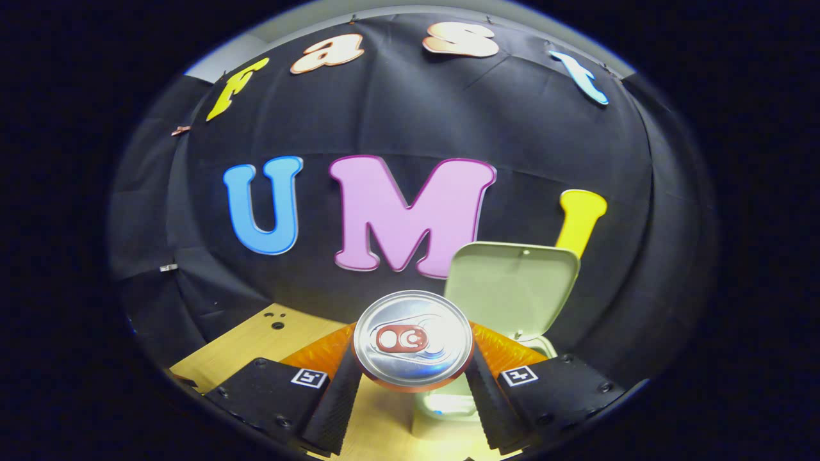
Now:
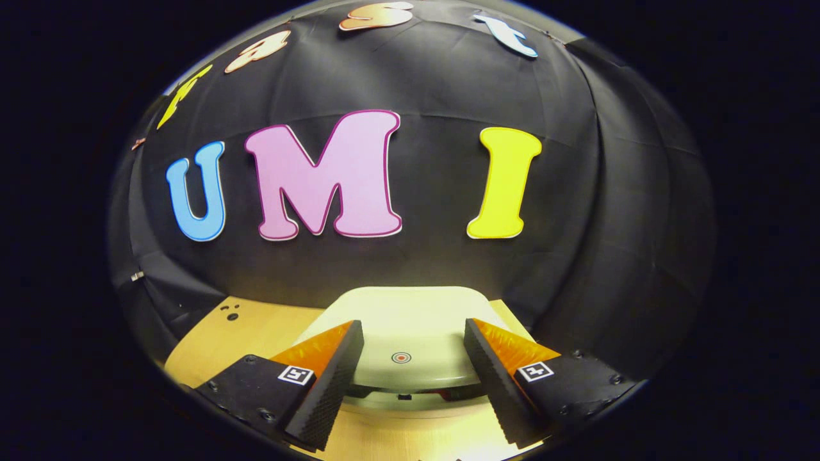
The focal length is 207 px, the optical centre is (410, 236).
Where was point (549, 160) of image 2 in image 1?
[609, 218]
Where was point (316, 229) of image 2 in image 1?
[398, 266]
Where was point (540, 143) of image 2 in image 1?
[606, 204]
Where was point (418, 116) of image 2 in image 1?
[510, 171]
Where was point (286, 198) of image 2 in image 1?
[372, 233]
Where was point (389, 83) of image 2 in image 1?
[486, 131]
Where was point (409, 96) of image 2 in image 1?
[504, 148]
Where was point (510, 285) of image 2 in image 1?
[553, 324]
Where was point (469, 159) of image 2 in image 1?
[547, 217]
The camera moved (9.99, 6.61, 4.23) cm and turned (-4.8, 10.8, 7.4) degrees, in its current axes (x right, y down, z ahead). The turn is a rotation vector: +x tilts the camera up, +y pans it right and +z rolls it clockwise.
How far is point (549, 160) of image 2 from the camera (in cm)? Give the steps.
In image 1: (609, 218)
Lens distortion: too large to triangulate
Depth: about 40.3 cm
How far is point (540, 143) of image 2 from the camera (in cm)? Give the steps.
In image 1: (606, 204)
Lens distortion: too large to triangulate
Depth: about 37.9 cm
